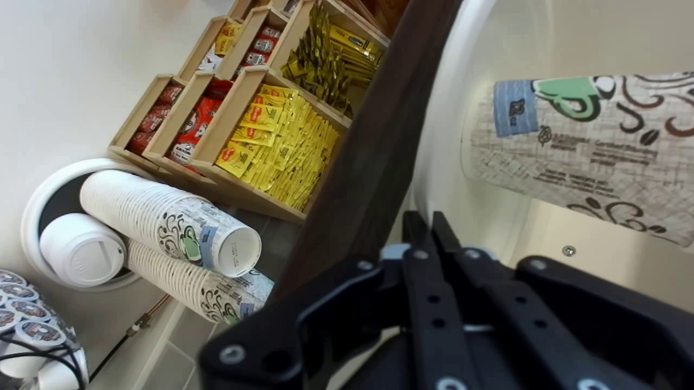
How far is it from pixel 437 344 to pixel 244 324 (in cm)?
4.5

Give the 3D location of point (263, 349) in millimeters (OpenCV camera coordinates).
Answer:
(-19, 34, 88)

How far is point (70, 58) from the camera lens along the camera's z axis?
0.629 meters

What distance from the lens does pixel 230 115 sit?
53.8cm

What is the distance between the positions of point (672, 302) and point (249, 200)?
50.4 centimetres

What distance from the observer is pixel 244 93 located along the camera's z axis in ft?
1.791

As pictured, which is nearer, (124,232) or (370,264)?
(370,264)

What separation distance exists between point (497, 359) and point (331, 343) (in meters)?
0.046

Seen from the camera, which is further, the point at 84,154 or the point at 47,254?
the point at 84,154

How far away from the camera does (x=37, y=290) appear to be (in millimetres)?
573

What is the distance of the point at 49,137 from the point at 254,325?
701 millimetres

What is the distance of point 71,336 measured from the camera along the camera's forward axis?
19.42 inches

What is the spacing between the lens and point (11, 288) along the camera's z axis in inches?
20.59

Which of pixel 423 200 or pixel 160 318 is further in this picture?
pixel 160 318

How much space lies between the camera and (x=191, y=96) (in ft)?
2.053

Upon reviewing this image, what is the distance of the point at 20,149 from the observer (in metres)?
0.597

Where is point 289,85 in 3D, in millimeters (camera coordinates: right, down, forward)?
(-85, -156, 559)
